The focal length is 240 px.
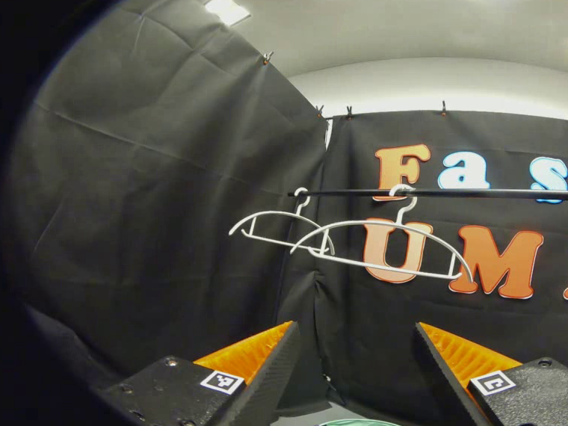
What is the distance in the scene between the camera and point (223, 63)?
2.273ft

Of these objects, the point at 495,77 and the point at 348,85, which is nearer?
the point at 495,77

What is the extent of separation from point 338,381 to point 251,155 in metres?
1.228

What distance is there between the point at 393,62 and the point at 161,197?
2.512 meters

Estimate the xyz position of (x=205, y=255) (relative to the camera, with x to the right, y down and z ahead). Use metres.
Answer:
(-0.261, 0.149, 0.740)

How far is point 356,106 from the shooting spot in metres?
1.292

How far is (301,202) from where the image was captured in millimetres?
738

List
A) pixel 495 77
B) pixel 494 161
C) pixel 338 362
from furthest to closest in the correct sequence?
pixel 495 77, pixel 338 362, pixel 494 161

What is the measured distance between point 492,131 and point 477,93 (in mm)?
1110

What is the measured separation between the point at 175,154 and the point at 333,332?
1046 mm

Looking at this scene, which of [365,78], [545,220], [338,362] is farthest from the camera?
[365,78]

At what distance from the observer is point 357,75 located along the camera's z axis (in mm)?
2036

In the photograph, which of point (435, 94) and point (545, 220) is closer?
point (545, 220)

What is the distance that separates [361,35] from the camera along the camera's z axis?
157.6 centimetres

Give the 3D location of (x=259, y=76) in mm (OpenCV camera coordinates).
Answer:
(-151, -632, 853)

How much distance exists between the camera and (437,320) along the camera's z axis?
0.687 m

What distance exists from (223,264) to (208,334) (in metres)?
0.284

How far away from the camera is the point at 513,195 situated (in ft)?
0.806

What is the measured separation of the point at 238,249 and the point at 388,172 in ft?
2.436

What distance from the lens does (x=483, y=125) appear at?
72.6 cm

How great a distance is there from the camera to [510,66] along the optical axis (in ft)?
3.365

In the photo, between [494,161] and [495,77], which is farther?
[495,77]

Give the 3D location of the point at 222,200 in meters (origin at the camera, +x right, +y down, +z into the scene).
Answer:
(-0.213, -0.046, 0.798)
